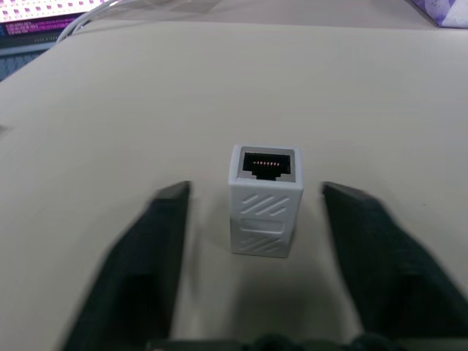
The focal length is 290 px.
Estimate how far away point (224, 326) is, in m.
0.090
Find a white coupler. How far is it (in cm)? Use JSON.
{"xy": [265, 199], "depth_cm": 8.9}
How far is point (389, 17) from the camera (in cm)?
28.7
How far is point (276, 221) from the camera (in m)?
0.094
